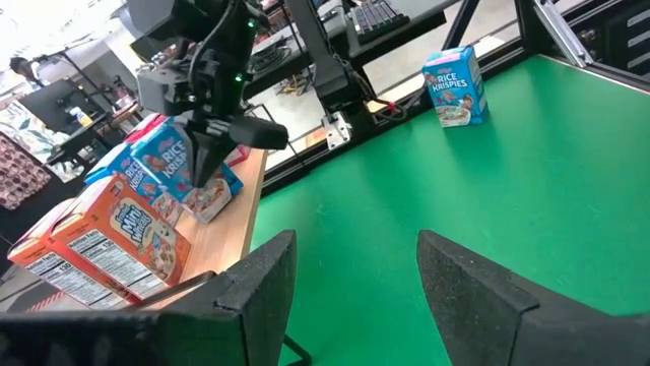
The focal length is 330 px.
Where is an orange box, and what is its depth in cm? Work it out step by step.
Pixel: (112, 229)
Endpoints: (102, 270), (152, 209)
Size in pixels = sqrt((152 - 102)**2 + (270 - 209)**2) = 79 px
Physical size ~ 7.9 cm
Depth = focal length * physical size / size in pixels = 330 * 7.9 / 79 = 33.0 cm
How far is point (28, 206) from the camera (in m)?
4.388
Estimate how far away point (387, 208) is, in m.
0.508
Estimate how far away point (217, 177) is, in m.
0.436
